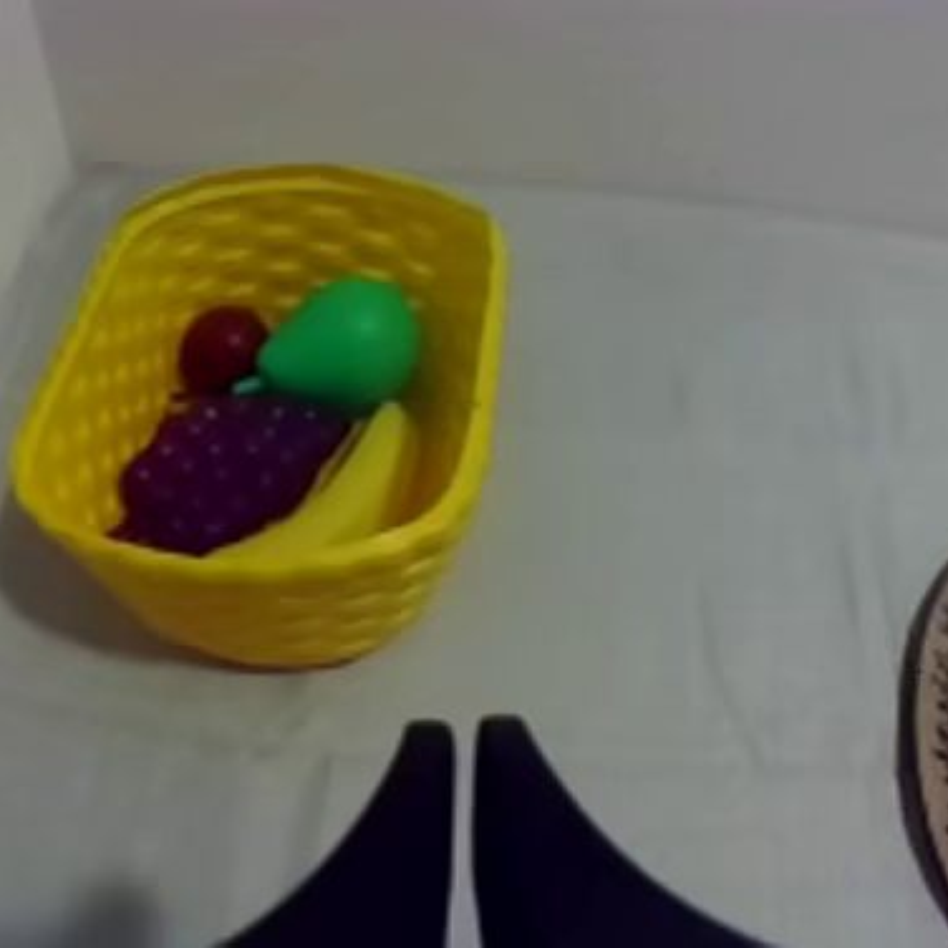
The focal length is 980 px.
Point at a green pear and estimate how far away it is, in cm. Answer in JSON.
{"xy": [346, 344], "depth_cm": 45.5}
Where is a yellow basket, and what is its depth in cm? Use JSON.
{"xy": [404, 543], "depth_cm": 34.8}
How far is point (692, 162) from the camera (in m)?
0.594
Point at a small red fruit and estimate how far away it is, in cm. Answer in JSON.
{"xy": [218, 344], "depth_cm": 47.7}
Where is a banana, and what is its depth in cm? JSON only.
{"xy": [359, 485], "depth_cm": 42.0}
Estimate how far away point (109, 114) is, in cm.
61.7
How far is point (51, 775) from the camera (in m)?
0.405
